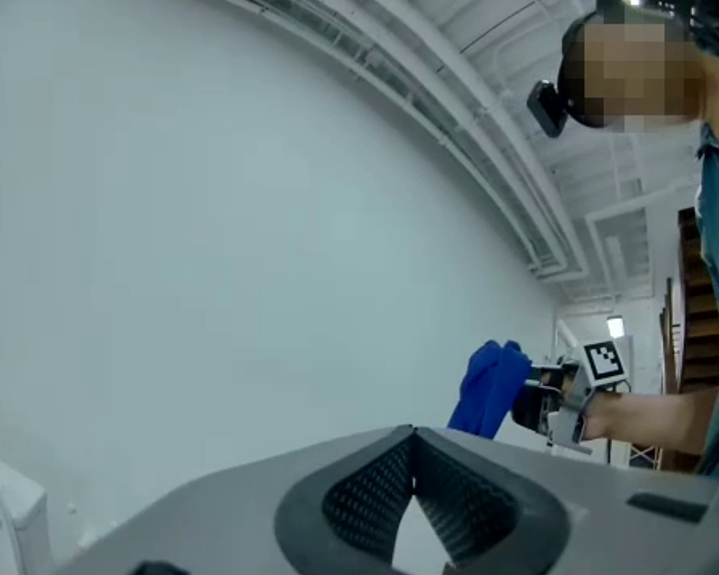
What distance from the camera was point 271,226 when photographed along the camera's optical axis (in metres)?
0.856

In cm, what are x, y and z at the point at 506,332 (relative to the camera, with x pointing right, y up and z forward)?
(104.2, -31.4, 149.5)

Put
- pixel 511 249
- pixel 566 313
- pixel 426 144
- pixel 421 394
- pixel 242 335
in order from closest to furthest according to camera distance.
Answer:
pixel 242 335
pixel 421 394
pixel 426 144
pixel 511 249
pixel 566 313

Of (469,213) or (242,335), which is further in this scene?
(469,213)

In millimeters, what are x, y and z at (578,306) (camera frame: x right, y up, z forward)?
(2617, -187, 2171)

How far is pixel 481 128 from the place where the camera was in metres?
1.099

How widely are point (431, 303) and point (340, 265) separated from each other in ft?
1.654

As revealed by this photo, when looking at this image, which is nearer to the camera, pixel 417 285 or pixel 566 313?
pixel 417 285

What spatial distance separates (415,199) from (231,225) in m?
0.891

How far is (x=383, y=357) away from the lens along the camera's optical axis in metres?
0.968

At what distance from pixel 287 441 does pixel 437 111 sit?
70.78 inches

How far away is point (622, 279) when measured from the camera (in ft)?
4.646

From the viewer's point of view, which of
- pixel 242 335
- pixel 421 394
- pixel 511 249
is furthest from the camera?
pixel 511 249

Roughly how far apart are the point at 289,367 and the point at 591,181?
224.0cm

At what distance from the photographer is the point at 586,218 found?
4.805ft

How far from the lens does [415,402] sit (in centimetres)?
99.9

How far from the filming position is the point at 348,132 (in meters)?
1.102

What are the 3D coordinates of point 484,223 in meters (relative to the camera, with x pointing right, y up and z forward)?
(0.885, 0.485, 1.581)

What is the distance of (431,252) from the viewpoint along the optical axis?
123.4cm

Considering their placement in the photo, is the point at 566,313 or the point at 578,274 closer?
the point at 578,274

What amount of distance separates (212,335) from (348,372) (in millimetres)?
478

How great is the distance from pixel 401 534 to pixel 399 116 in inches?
88.60

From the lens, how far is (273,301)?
2.664 feet
